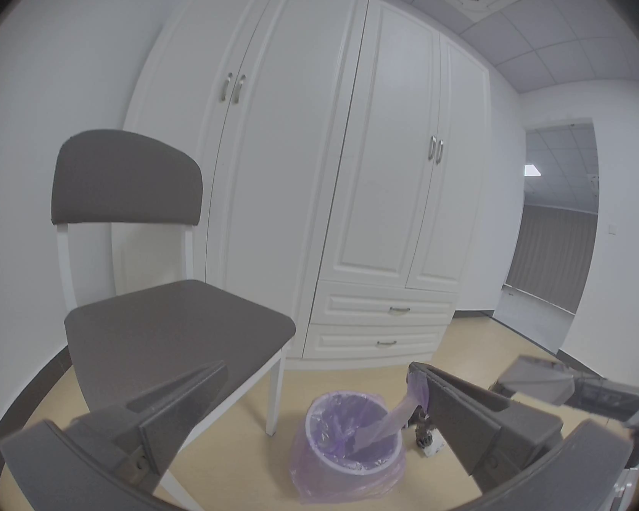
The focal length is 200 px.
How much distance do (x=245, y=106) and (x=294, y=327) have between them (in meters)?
0.683

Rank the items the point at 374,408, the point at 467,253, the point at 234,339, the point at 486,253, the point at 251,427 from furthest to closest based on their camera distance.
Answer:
the point at 486,253 > the point at 467,253 > the point at 251,427 > the point at 374,408 > the point at 234,339

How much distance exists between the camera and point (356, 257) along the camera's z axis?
2.430ft

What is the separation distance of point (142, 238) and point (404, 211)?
3.209 feet

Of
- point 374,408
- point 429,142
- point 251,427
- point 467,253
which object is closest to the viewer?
point 374,408

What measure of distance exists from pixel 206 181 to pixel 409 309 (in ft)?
3.140

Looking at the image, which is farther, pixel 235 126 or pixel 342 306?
pixel 342 306

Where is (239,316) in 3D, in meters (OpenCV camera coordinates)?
(-0.166, 0.125, 0.381)

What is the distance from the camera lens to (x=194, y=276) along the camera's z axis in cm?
61.8

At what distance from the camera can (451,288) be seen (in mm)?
893

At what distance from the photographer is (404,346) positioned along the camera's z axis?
35.88 inches

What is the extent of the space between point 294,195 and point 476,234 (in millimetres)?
922

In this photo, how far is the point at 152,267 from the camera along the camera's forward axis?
0.568m

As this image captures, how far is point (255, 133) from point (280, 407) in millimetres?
950

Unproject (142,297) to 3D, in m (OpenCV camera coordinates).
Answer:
(-0.396, 0.088, 0.342)

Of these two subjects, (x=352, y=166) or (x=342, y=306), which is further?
(x=342, y=306)

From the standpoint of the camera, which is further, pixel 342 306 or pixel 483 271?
pixel 483 271

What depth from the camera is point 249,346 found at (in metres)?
0.299

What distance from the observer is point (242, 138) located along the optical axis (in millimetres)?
561

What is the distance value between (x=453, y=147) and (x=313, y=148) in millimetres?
644

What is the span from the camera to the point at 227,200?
23.39 inches

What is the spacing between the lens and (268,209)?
2.074 feet

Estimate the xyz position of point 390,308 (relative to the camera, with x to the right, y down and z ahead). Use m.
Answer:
(0.310, 0.228, 0.821)
